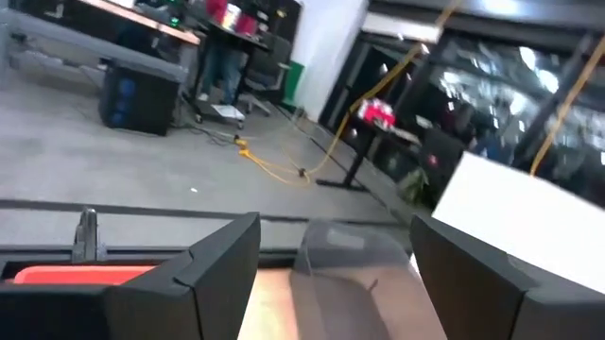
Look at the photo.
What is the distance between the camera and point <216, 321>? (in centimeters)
About 6.9 cm from the camera.
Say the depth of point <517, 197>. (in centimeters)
37.9 cm or so.
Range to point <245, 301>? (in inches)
That's 3.6 in.
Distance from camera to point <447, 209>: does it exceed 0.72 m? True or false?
false
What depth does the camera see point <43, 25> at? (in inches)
About 84.5 in from the camera.
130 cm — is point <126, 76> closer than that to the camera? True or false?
false
